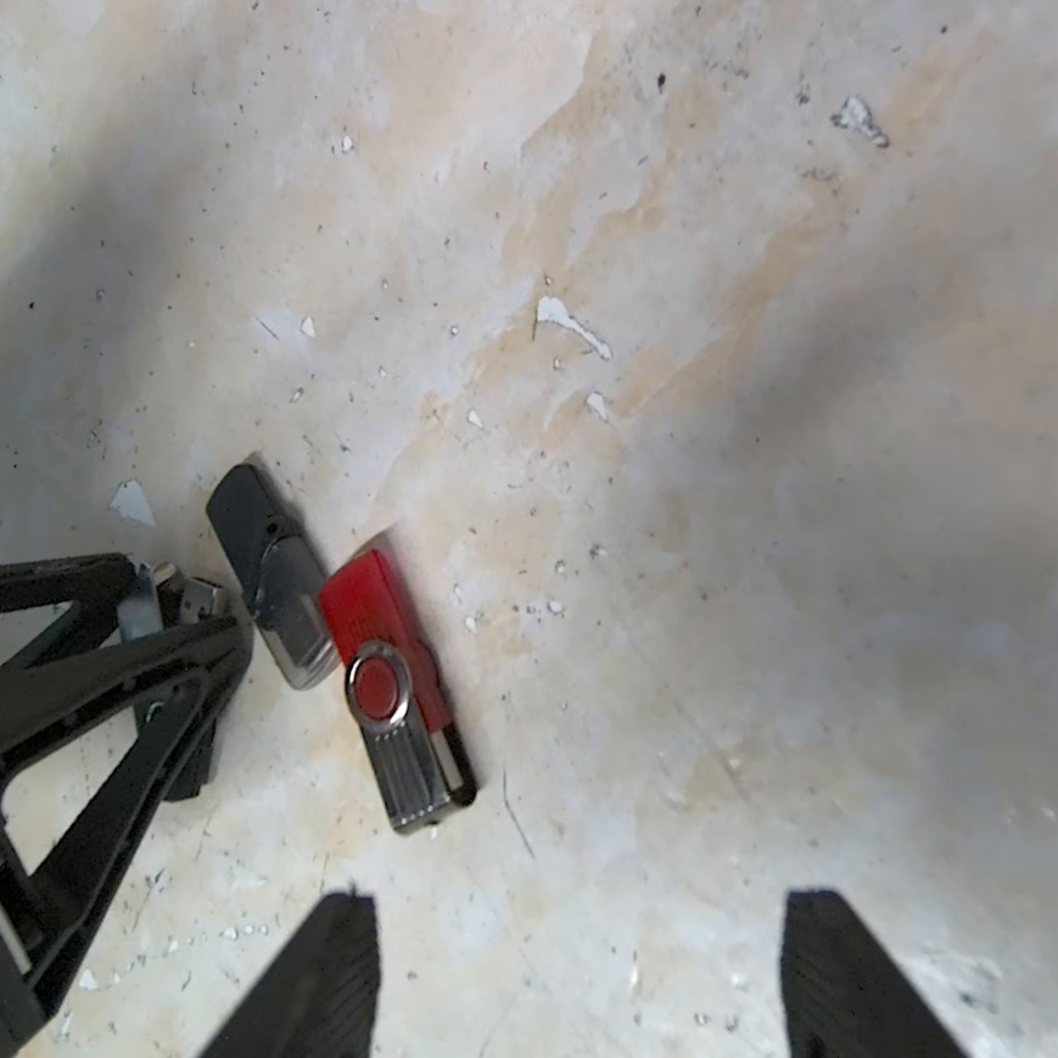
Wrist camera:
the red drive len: 5.5 centimetres
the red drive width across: 2.0 centimetres
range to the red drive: 17.1 centimetres
